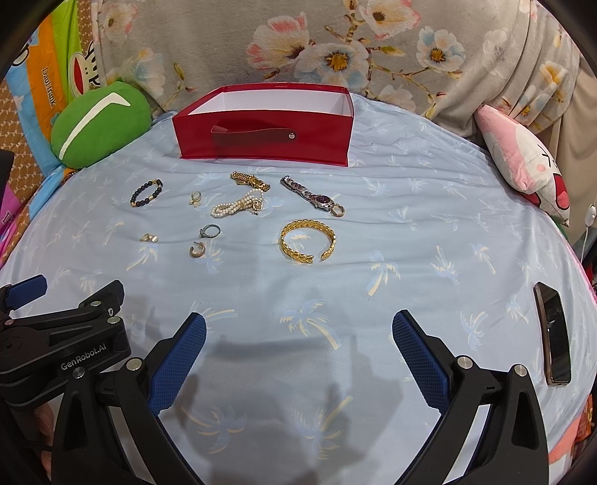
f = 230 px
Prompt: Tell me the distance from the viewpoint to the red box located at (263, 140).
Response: 34.7 centimeters

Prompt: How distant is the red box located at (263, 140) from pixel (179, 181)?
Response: 15.4 centimeters

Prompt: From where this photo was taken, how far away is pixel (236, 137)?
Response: 32.9 centimeters

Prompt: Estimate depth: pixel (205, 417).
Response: 12.8 centimeters

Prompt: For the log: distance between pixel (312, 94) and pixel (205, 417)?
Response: 61.4 centimeters

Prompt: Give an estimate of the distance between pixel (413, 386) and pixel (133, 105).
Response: 88.5 centimeters

